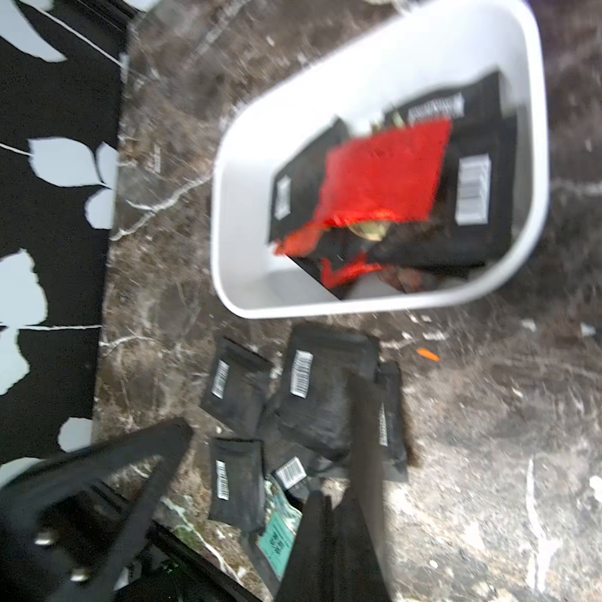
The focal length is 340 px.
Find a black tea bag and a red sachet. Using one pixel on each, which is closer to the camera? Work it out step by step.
Black tea bag: pixel (237, 506), depth ≈ 34.0 cm
Red sachet: pixel (381, 182), depth ≈ 21.2 cm
Comparison: 21.2 < 34.0
Closer: red sachet
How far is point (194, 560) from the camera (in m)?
0.374
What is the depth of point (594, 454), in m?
0.189
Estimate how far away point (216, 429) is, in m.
0.373
